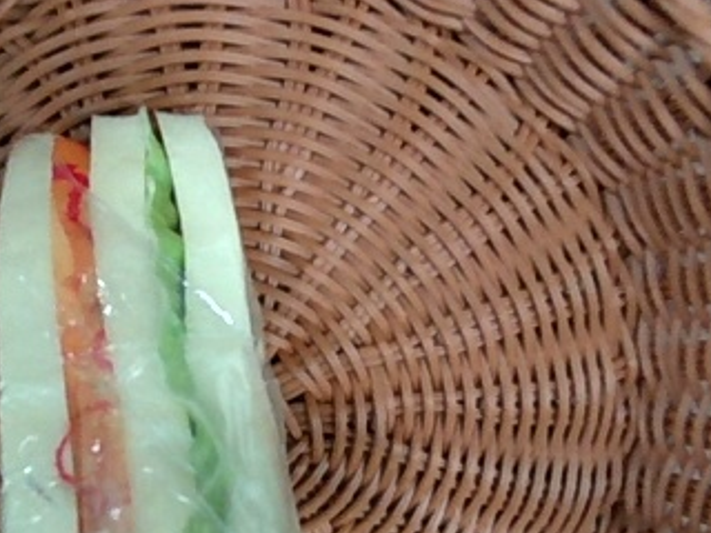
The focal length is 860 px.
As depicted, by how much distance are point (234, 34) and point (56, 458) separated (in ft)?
0.362

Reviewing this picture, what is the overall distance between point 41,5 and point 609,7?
12.9 cm

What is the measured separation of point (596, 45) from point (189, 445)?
0.395 ft

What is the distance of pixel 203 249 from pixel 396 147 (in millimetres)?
61

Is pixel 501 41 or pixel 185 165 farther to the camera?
pixel 501 41

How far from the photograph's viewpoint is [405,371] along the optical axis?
0.223 metres

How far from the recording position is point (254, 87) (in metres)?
0.208

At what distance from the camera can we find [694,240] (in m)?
0.204

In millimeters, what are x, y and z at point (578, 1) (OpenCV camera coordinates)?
(47, -56, 185)

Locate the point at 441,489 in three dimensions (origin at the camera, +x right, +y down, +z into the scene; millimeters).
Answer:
(23, 59, 228)

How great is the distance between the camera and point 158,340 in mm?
160

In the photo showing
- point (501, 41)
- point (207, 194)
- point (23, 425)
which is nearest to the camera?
point (23, 425)

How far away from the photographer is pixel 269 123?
0.213m

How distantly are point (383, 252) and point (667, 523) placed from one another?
0.101 meters

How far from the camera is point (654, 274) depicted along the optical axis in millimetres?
219

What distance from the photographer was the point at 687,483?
0.217 meters

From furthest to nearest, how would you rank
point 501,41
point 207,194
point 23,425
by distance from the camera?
1. point 501,41
2. point 207,194
3. point 23,425

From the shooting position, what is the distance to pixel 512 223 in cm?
21.7

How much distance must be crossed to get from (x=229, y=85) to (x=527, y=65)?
71 mm

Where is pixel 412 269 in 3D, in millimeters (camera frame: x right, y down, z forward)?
(14, 1, 218)

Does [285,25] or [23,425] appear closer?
[23,425]

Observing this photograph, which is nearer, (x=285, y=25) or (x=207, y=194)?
(x=207, y=194)

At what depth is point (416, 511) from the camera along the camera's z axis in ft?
0.753
